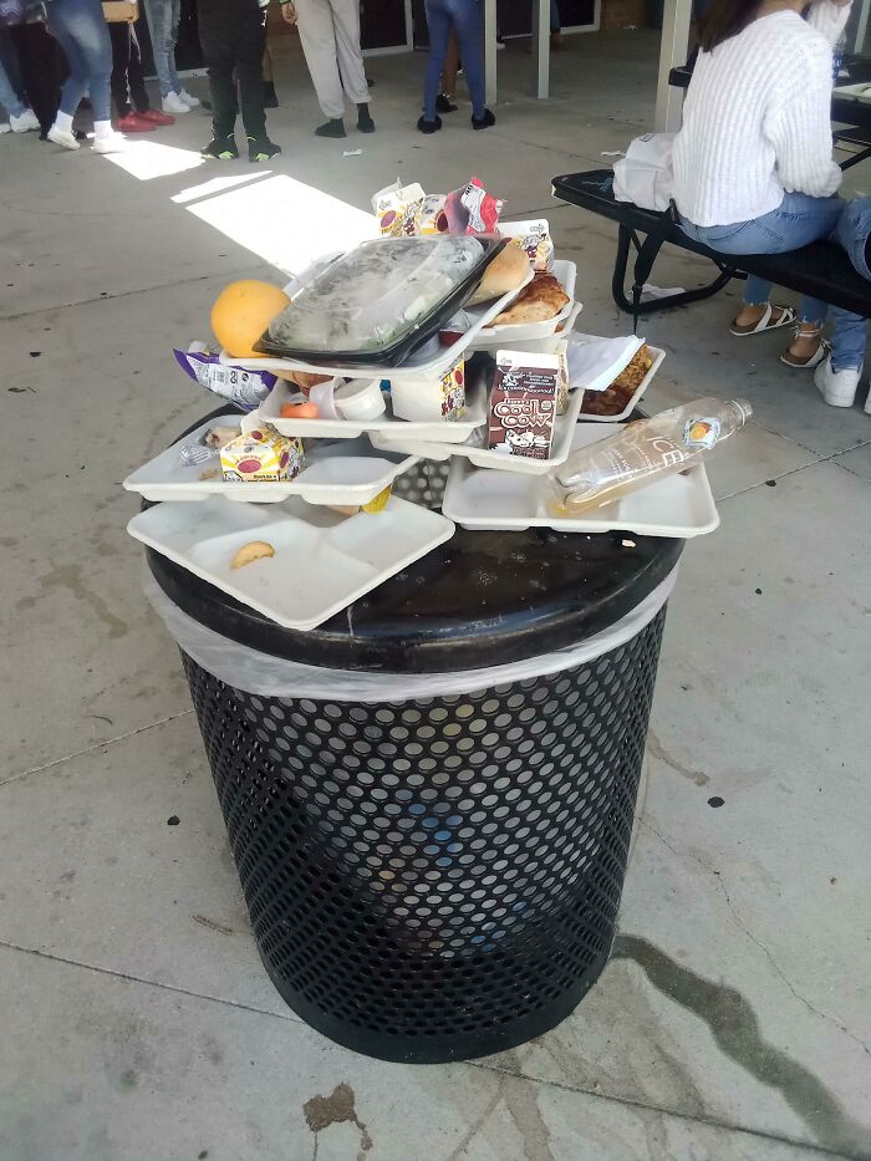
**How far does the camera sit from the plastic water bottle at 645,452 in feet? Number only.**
4.5

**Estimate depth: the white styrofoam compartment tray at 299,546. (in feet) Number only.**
4.3

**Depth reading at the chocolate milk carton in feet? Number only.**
4.4

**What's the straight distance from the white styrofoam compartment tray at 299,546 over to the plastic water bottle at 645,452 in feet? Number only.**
1.2

